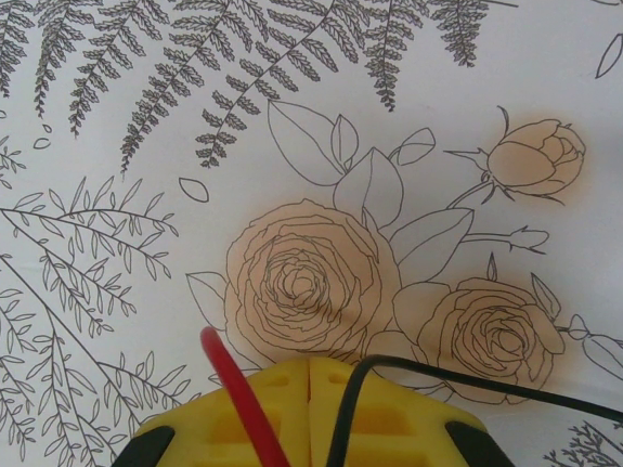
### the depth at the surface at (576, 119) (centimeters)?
approximately 9 cm

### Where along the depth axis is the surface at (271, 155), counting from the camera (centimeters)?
approximately 10 cm

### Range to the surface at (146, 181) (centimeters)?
approximately 10 cm

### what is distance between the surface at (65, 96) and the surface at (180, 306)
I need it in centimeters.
approximately 6 cm

